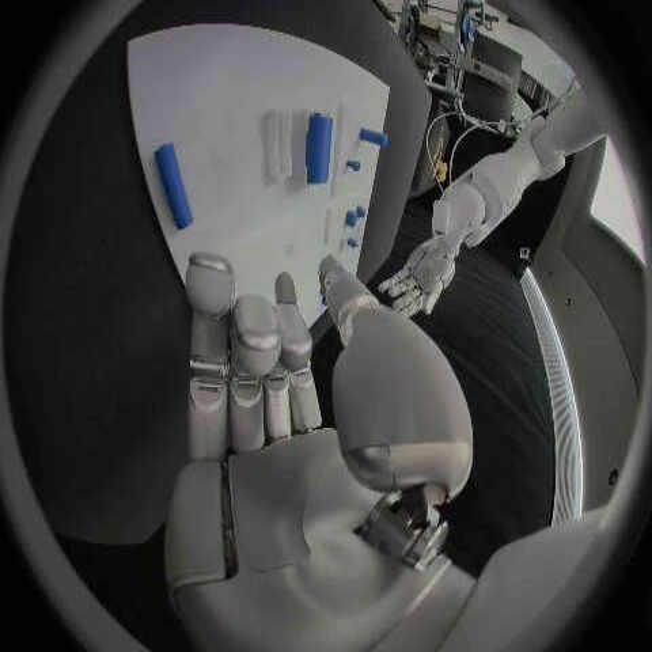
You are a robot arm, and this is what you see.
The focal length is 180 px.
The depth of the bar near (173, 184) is 8.5 cm.
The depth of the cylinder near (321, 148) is 15.4 cm.
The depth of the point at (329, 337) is 93.1 cm.
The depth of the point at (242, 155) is 12.5 cm.
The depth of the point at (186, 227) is 11.1 cm.
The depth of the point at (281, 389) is 10.8 cm.
